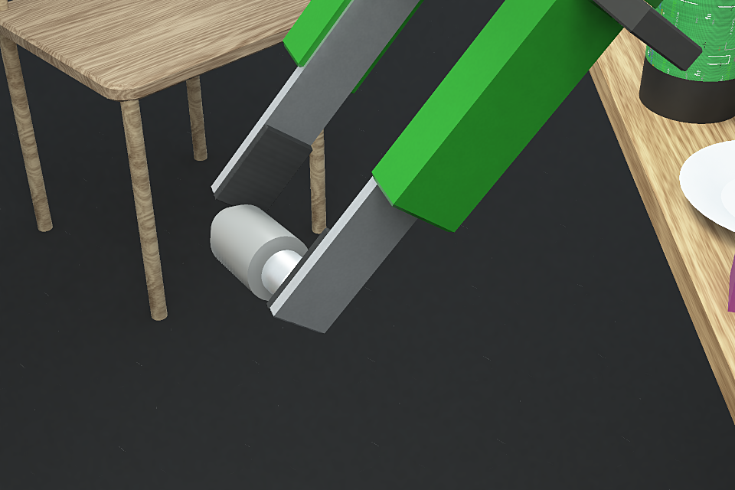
> I want to know how far the plug at (255, 248) is from pixel (654, 69). Answer in m.
~0.73 m
> How far off is pixel (279, 212) from whoever took this picture? Answer in m.
~2.24 m
> What is the depth separation between the plug at (255, 248) and pixel (654, 69), the farther of the two? Answer in m.
~0.66 m
> For the log: distance between pixel (256, 352) and pixel (391, 135)? Answer in m.
~0.77 m
> please estimate depth for pixel (714, 33)
Answer in m.
~0.90 m
